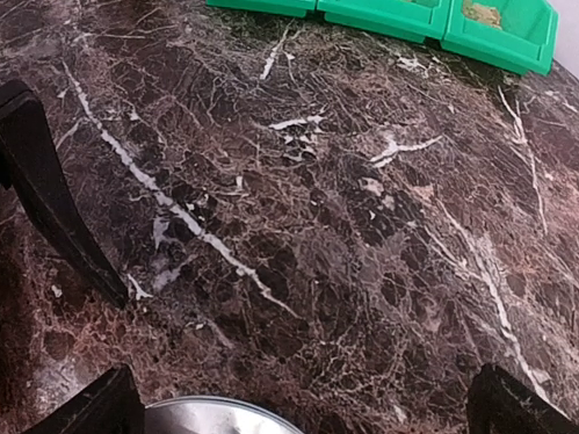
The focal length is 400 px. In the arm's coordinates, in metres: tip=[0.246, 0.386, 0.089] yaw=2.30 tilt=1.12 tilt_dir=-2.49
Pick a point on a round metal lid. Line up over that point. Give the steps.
Round metal lid: at (200, 431)
Where the gripper would land: (275, 421)
Error right in the image ≈ -0.027 m
Error up in the image ≈ -0.011 m
Image right, in the arm's axes = (cos(yaw), sin(yaw)) = (cos(2.30), sin(2.30)) = (-0.666, 0.746)
Image up, in the arm's axes = (-sin(yaw), cos(yaw)) = (-0.746, -0.666)
Move = error right × image right + error up × image up = -0.027 × (-0.666, 0.746) + (-0.011) × (-0.746, -0.666) = (0.026, -0.013) m
Goal = tip + move = (0.246, 0.386) + (0.026, -0.013) = (0.272, 0.373) m
Length of the move = √(0.026² + (-0.013)²) = 0.029 m
Already lined up (within 0.02 m)? 0.029 ≥ 0.02, so no
